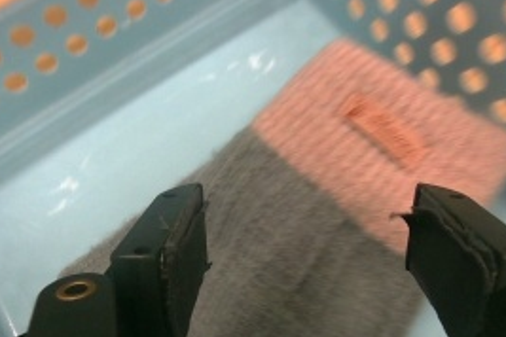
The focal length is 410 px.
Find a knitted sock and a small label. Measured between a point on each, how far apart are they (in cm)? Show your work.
Knitted sock: pixel (309, 300), depth ≈ 15.8 cm
Small label: pixel (370, 120), depth ≈ 16.5 cm
Offset across the image ≈ 7.5 cm
Depth offset = 16.5 − 15.8 = 0.7 cm
Total distance = √(offset across the image² + depth offset²) = √(7.5² + 0.7²) = 7.5 cm
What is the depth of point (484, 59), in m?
0.133
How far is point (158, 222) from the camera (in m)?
0.086
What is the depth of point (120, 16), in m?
0.173
